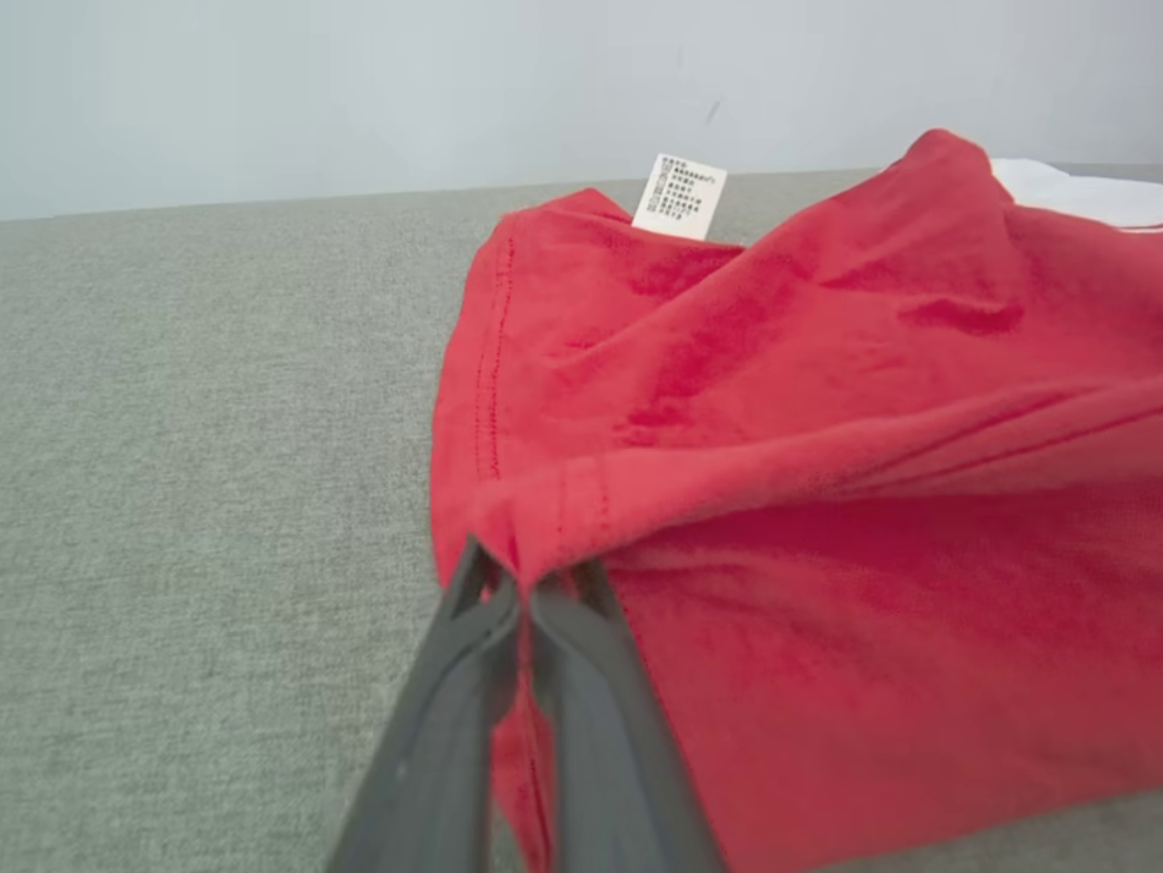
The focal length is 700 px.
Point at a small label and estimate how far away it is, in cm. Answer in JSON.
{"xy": [684, 183], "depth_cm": 24.7}
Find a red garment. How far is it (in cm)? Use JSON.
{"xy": [915, 375], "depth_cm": 21.2}
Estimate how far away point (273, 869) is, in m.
0.124
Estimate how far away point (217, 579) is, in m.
0.163
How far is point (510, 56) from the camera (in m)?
0.459
